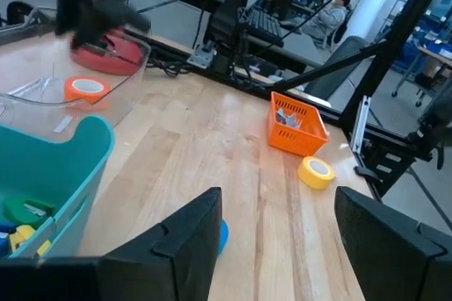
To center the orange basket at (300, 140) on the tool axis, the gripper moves 8 cm right and 11 cm down.
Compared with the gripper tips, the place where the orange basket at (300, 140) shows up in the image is higher.
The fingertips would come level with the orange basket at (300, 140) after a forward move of 40 cm.
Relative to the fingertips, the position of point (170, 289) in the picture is lower.
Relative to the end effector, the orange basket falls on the right.
